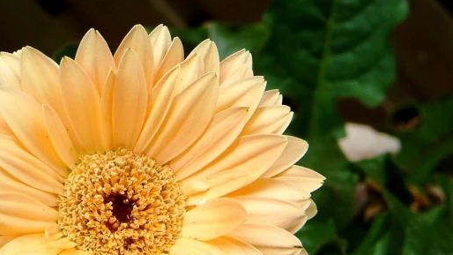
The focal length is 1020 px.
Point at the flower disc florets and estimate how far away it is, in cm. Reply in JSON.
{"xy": [122, 207], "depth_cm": 27.2}
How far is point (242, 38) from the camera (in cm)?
38.0
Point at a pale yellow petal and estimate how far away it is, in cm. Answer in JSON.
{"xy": [129, 101], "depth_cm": 24.3}
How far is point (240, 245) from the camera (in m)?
0.23
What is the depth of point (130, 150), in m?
0.26
